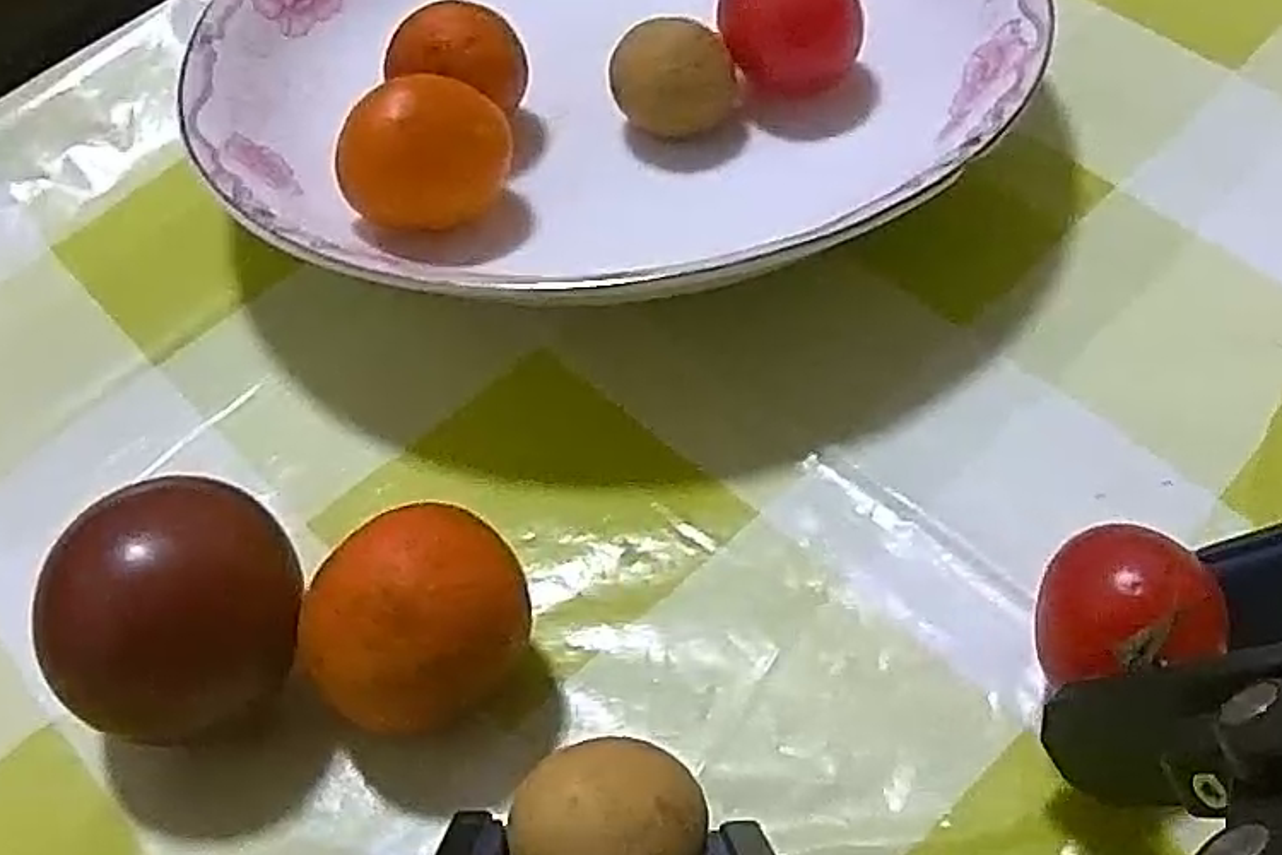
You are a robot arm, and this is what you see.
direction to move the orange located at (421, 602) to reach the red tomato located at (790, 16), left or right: right
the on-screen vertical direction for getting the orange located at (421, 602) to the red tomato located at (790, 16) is up
